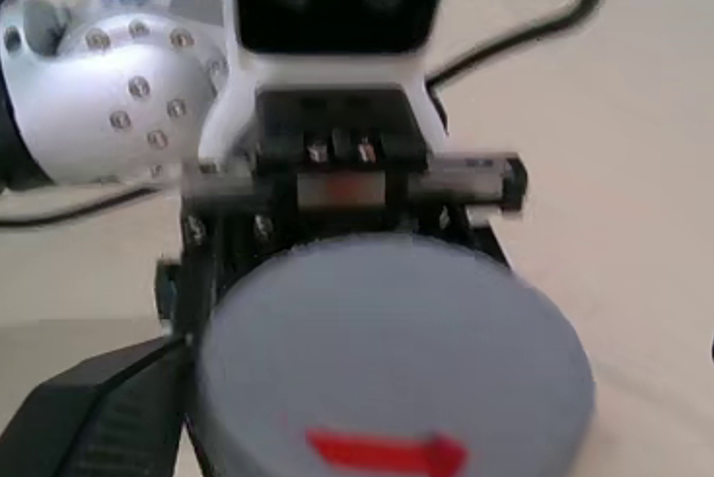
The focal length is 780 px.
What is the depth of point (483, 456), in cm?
8.5
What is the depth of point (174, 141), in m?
0.239
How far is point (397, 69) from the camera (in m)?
0.173
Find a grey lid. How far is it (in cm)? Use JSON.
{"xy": [409, 337], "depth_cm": 9.8}
